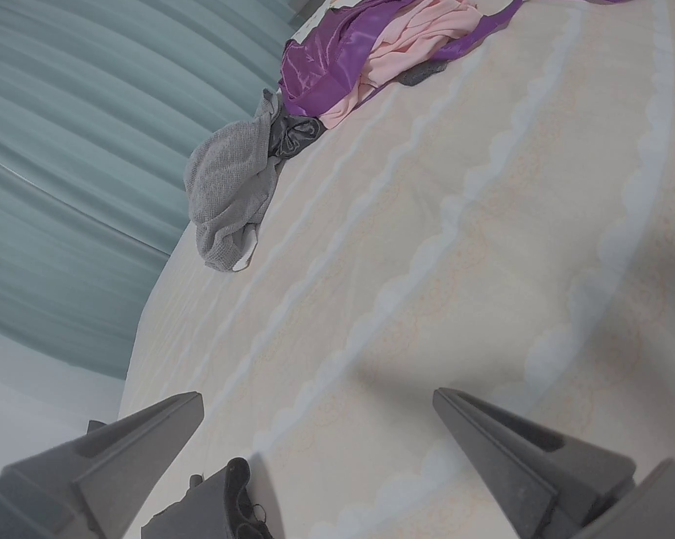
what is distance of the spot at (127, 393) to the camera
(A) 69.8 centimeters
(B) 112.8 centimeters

A

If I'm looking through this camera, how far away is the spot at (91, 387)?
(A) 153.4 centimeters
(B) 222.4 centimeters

A

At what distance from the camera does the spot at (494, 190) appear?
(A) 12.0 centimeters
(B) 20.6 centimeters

A

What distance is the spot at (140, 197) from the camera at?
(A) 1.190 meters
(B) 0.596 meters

A

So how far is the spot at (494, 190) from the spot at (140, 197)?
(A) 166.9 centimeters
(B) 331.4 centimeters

A

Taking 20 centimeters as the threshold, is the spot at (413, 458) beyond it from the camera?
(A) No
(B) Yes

A

